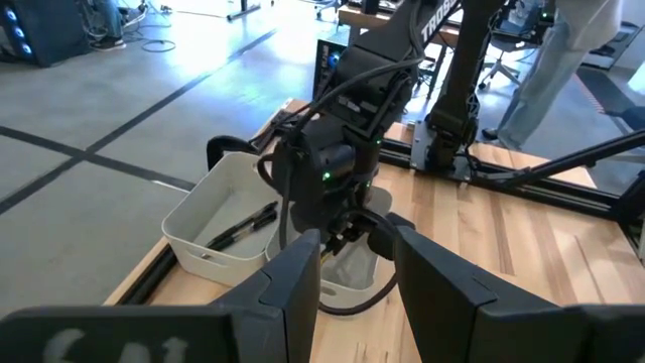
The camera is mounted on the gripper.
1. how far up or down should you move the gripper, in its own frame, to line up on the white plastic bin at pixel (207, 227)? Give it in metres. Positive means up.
-0.181
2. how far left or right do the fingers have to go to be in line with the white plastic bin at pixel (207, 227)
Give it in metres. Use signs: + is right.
-0.197
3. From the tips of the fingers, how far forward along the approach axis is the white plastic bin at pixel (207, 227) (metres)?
0.359
